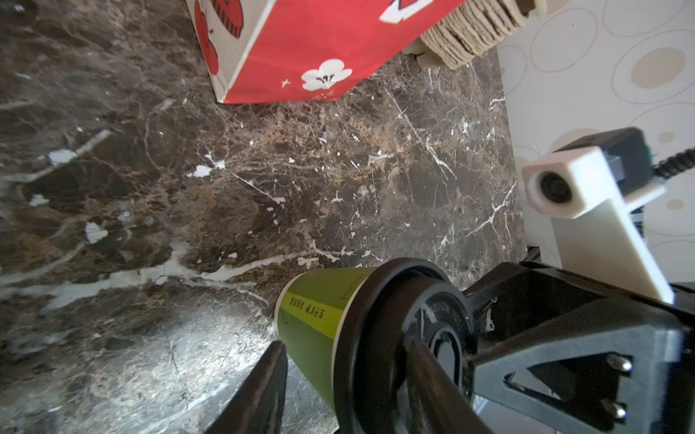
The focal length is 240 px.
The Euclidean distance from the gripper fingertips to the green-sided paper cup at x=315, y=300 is 0.05 meters.
